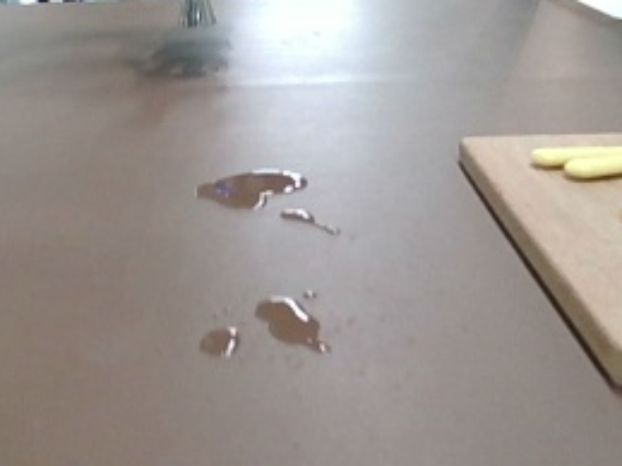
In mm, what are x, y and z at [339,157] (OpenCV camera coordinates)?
(20, -55, 701)

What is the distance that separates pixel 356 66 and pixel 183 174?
412mm

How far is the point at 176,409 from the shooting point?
14.42 inches

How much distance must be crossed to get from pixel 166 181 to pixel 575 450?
384 mm

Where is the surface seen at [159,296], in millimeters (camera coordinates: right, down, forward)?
(-77, 32, 468)

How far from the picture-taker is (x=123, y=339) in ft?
1.389

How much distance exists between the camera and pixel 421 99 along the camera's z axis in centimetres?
87.5

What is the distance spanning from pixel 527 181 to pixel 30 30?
3.186 ft

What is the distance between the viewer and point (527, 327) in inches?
17.26

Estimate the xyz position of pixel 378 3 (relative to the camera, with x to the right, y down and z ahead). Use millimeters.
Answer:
(101, -356, 1506)

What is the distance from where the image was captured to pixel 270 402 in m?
0.374

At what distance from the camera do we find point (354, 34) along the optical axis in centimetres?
121.7

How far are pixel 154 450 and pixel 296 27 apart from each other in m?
1.022

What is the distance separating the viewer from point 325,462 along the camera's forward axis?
0.334 metres

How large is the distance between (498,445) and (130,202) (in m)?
0.336

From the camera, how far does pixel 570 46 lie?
110.6 cm

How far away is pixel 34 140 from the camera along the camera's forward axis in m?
0.758

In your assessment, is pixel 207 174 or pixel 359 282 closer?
pixel 359 282

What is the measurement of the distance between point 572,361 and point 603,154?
0.797ft
